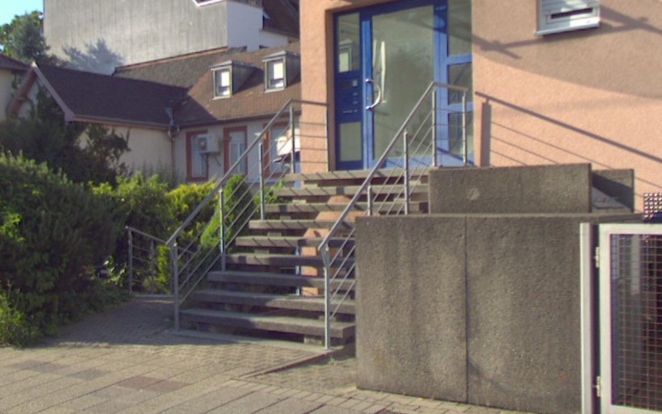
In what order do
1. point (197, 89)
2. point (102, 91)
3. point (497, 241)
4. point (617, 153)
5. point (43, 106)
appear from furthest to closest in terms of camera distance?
point (197, 89)
point (102, 91)
point (43, 106)
point (617, 153)
point (497, 241)

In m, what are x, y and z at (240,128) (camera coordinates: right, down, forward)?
(-3.81, -3.16, 35.16)

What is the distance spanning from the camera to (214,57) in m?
42.9

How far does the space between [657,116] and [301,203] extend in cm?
452

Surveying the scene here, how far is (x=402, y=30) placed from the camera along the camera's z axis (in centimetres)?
1344

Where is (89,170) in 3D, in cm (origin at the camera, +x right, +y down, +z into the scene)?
(-954, -143, 3280)

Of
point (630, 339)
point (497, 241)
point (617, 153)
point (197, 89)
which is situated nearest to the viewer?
point (630, 339)

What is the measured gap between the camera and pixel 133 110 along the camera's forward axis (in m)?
35.8

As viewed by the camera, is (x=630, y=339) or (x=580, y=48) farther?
(x=580, y=48)

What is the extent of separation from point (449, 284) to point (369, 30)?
606 centimetres

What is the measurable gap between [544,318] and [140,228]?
10.2m

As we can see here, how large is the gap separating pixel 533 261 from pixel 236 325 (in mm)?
3739

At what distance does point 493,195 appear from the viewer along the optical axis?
730 cm

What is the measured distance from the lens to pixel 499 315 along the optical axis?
5871mm

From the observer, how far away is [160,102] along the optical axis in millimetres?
38055

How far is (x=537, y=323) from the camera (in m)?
5.72

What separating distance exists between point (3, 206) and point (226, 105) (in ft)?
89.5

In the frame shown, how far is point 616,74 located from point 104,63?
41.9 meters

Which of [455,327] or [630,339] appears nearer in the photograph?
[630,339]

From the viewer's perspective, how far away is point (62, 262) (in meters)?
9.35

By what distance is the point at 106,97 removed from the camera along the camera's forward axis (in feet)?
116

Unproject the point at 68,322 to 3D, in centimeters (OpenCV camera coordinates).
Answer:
(-301, 129, 951)
